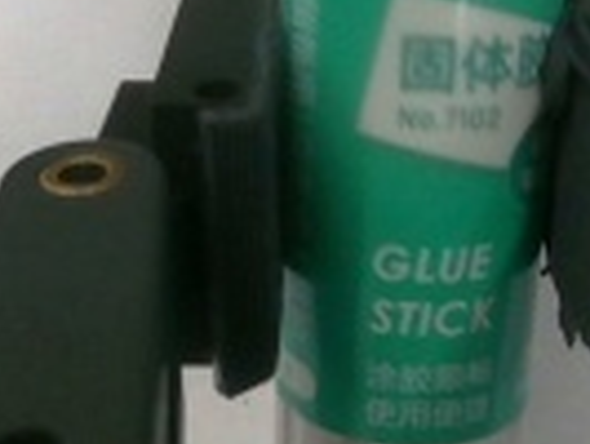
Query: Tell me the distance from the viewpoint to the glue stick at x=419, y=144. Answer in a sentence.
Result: The glue stick at x=419, y=144 sits 8.8 centimeters from the camera.
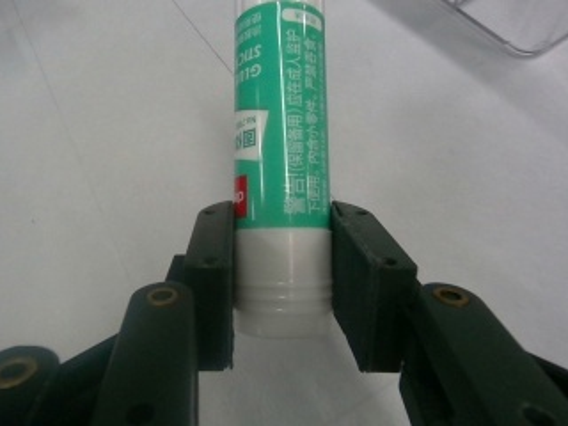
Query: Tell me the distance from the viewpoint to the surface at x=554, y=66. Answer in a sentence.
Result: The surface at x=554, y=66 sits 16.8 centimeters from the camera.
